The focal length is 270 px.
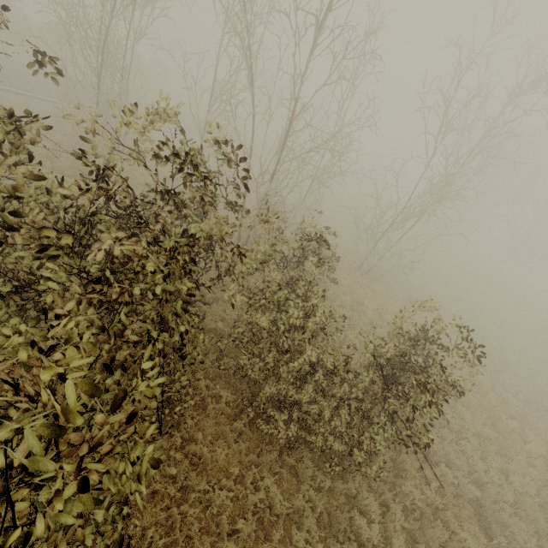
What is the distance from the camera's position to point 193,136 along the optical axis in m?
23.2

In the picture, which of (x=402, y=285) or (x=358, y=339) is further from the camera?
(x=402, y=285)

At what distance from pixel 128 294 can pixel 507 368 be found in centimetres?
1792

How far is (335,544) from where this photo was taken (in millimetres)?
5859

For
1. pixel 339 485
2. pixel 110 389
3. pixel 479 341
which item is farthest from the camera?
pixel 479 341

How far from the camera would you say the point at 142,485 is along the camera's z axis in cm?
204

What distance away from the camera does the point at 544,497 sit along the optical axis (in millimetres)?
9125

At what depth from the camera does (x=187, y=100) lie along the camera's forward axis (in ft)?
106

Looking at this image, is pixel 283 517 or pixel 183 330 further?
pixel 283 517

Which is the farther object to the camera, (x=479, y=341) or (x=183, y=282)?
(x=479, y=341)

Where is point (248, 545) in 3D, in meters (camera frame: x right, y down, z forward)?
(-0.51, 5.54, 5.59)

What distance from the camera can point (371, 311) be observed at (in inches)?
522

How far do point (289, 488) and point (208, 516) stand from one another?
2.00m

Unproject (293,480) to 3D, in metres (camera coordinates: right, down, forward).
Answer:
(0.48, 5.14, 6.81)

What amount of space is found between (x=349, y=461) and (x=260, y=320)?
15.1 feet

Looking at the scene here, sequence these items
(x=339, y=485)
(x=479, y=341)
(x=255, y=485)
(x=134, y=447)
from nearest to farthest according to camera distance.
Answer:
(x=134, y=447) < (x=255, y=485) < (x=339, y=485) < (x=479, y=341)

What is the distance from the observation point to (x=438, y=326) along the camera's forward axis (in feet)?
18.0

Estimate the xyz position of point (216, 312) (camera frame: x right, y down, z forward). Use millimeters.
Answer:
(-2039, 1374, 9664)

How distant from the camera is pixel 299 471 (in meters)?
7.03

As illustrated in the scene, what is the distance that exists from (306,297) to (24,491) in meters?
5.13
